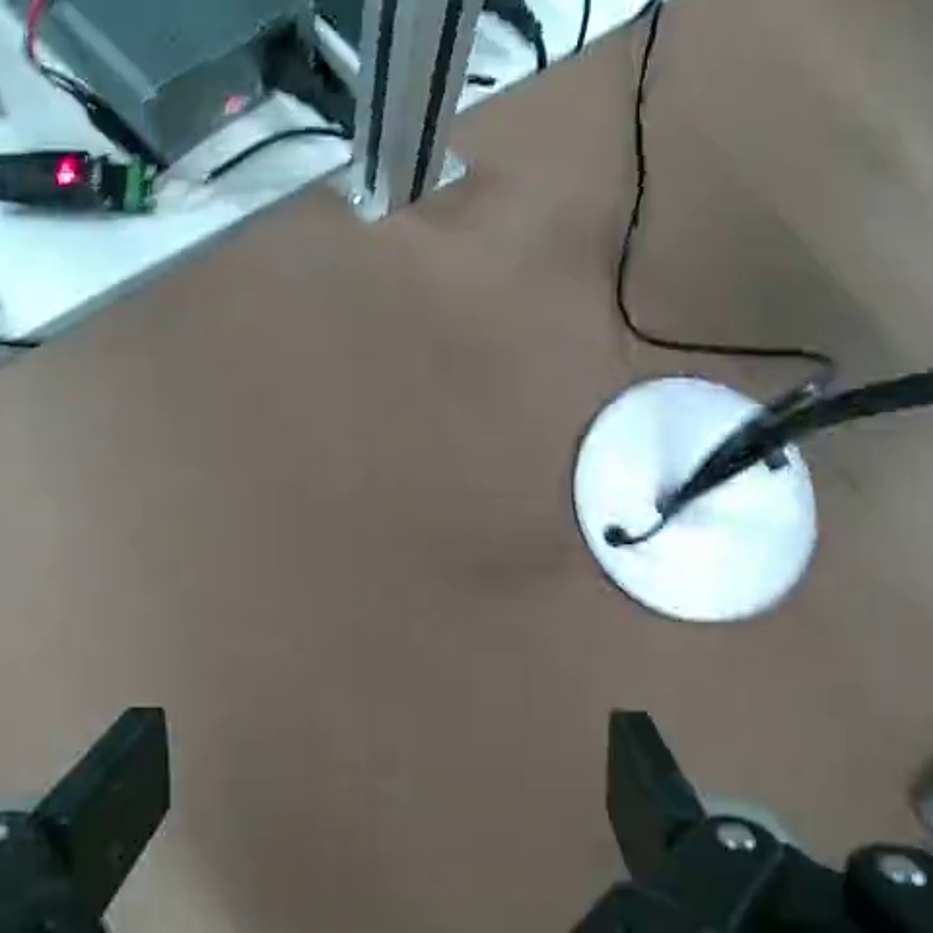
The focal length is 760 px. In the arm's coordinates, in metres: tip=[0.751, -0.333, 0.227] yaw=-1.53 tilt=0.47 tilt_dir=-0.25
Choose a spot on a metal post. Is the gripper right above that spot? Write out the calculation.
Metal post: at (407, 96)
Where the gripper would land: (357, 727)
Offset right in the picture ≈ 0.010 m
Offset up in the picture ≈ 0.288 m
Picture right, in the arm's axes = (cos(yaw), sin(yaw)) = (cos(-1.53), sin(-1.53)) = (0.041, -0.999)
Picture up, in the arm's axes = (-sin(yaw), cos(yaw)) = (0.999, 0.041)
Move = offset right · picture right + offset up · picture up = 0.010 · (0.041, -0.999) + 0.288 · (0.999, 0.041) = (0.288, 0.002) m
New position = tip + move = (0.751, -0.333) + (0.288, 0.002) = (1.039, -0.331) m
Distance to move = √(0.288² + 0.002²) = 0.288 m
Lined up (within 0.02 m)? 0.288 ≥ 0.02, so no
